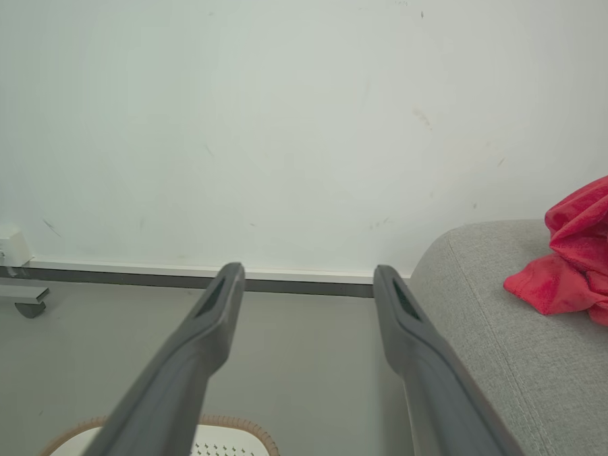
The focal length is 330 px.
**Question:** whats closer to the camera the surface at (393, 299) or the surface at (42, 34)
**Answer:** surface at (393, 299)

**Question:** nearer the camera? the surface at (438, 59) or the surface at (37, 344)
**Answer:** surface at (438, 59)

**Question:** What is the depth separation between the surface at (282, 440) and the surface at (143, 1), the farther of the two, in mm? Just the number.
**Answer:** 80

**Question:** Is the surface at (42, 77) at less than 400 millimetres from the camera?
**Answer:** No.

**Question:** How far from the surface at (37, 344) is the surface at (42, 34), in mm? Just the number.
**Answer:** 648

